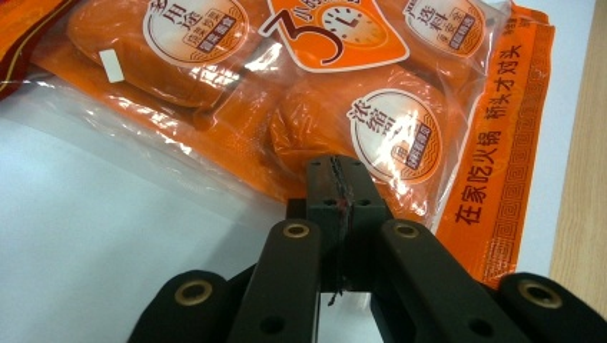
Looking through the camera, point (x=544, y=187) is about 15 cm away.
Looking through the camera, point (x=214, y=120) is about 11 cm away.
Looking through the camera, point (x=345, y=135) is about 10 cm away.
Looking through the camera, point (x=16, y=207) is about 10 cm away.
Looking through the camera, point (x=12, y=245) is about 9 cm away.
